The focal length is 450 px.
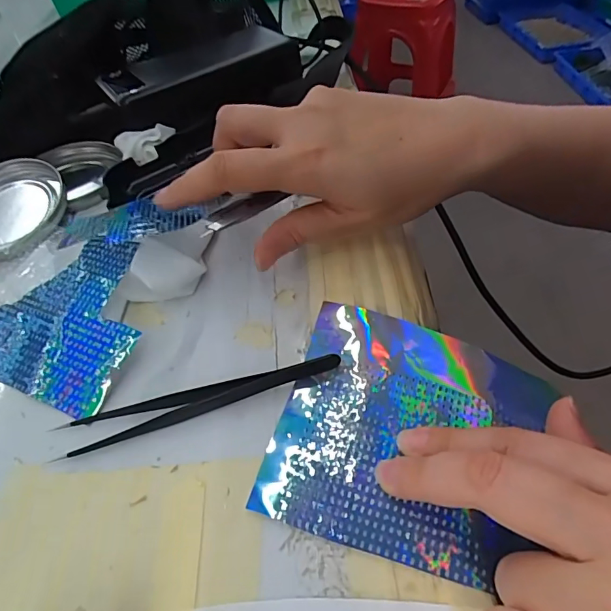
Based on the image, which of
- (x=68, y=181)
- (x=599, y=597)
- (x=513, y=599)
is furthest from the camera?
(x=68, y=181)

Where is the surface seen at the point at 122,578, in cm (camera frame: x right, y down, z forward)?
(-6.6, 9.8, 16.3)

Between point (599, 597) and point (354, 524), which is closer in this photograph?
point (599, 597)

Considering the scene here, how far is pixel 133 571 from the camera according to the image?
0.164 meters

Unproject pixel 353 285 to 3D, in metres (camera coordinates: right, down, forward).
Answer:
(0.025, -0.011, 0.239)

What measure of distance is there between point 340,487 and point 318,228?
0.413ft

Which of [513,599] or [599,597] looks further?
[513,599]

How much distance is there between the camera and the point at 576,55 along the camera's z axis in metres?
2.030

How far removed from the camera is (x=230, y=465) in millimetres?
188

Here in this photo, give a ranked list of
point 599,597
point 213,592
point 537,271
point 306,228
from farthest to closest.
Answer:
point 537,271, point 306,228, point 213,592, point 599,597

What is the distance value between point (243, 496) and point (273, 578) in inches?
1.24

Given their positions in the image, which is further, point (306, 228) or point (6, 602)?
point (306, 228)

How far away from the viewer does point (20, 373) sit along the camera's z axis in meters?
0.221

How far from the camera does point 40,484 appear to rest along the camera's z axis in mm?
188

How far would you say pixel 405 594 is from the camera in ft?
0.506

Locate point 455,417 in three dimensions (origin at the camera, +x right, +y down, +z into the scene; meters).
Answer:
(0.065, 0.048, 0.195)

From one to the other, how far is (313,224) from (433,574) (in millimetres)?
161

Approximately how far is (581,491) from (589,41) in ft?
8.804

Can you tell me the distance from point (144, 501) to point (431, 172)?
0.637 ft

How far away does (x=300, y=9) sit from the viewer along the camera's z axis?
54.5 cm

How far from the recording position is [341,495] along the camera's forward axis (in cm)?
17.7

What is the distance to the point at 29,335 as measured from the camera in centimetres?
23.1

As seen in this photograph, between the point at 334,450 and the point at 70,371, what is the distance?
132 millimetres
